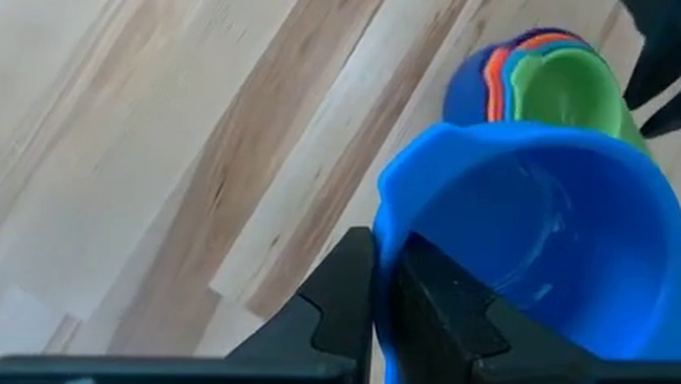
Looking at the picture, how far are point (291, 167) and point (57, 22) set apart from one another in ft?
0.497

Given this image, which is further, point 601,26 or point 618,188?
point 601,26

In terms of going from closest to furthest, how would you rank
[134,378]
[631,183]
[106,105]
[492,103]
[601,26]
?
[134,378]
[631,183]
[492,103]
[106,105]
[601,26]

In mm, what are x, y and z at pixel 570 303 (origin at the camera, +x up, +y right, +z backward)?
(-25, 53, -123)

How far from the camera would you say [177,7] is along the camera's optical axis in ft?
0.970

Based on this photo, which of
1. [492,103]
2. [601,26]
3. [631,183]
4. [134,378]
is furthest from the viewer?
[601,26]

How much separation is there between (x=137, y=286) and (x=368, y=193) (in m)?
0.139

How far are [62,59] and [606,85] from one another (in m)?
0.291

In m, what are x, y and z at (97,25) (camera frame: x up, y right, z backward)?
(0.093, -0.135, -0.287)

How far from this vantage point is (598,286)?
0.120 m

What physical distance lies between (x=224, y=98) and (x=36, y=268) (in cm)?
13.5

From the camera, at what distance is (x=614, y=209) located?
0.114 metres

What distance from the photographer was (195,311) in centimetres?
29.5

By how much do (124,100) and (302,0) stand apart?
0.386ft

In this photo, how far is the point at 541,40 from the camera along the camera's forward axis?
0.272 metres

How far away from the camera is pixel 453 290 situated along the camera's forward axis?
0.256ft

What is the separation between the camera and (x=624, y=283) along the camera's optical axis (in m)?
0.116

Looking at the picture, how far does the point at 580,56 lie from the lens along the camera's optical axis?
0.268 metres

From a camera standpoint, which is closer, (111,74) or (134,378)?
(134,378)

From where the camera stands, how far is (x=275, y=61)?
1.002ft

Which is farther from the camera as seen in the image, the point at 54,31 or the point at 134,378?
the point at 54,31

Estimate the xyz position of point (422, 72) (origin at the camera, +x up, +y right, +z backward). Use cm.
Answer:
(7.4, 5.0, -32.2)

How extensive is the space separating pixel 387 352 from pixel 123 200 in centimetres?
23.0
